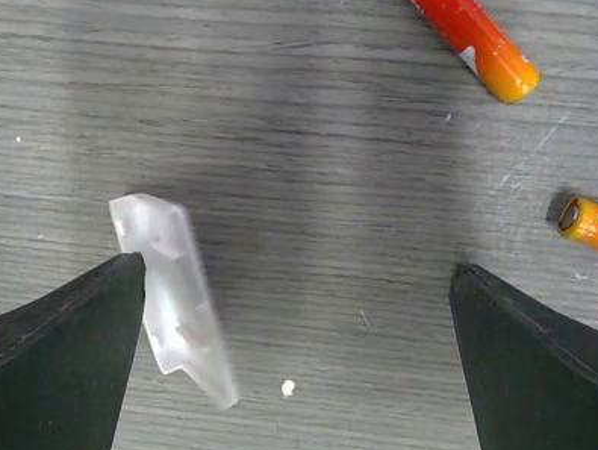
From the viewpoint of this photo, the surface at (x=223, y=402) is 6.6 inches away.
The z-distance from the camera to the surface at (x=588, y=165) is 5.5 inches.
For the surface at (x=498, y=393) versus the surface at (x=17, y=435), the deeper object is the surface at (x=498, y=393).
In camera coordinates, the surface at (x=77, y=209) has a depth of 6.0 inches.
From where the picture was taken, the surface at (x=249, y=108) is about 5.6 inches away.
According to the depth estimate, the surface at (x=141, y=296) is 5.9 inches from the camera.
